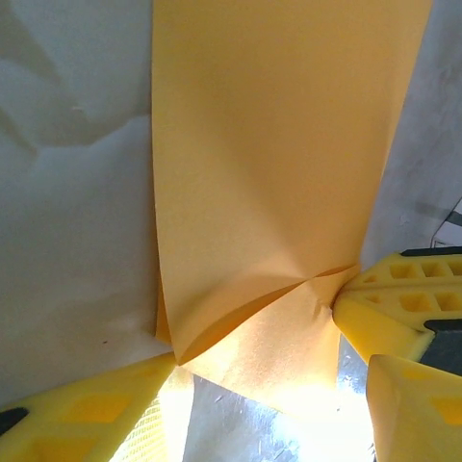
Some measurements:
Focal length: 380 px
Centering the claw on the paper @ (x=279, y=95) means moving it 0.0 cm to the left and 6.2 cm up.
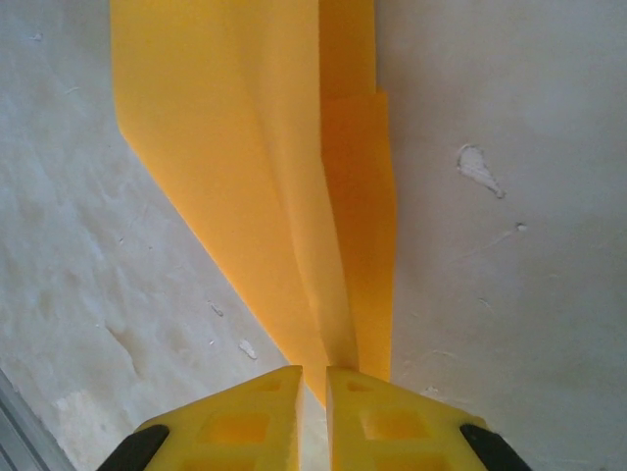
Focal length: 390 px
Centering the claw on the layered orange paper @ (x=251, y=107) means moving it 1.7 cm to the left and 5.9 cm up.
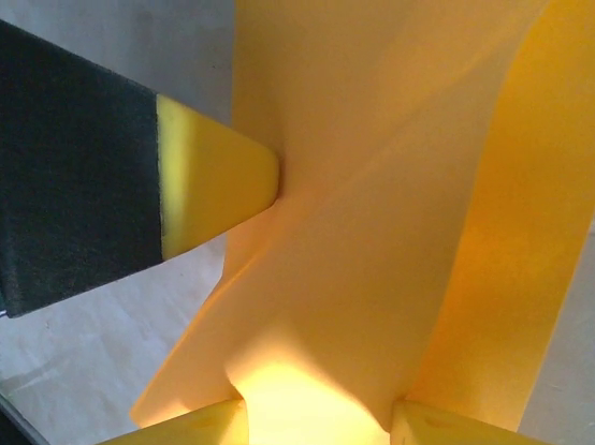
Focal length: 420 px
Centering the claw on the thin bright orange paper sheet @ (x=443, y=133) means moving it 2.7 cm to the right and 5.8 cm up.
